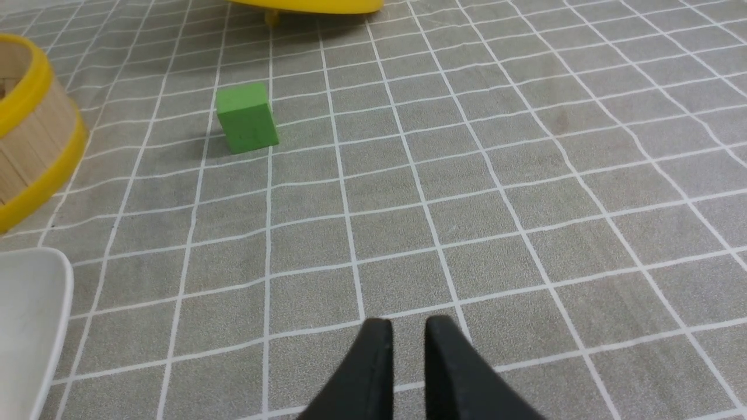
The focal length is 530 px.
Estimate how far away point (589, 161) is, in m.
0.34
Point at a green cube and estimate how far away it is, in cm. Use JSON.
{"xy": [245, 114], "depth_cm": 37.8}
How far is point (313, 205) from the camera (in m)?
0.34
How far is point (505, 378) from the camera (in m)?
0.24
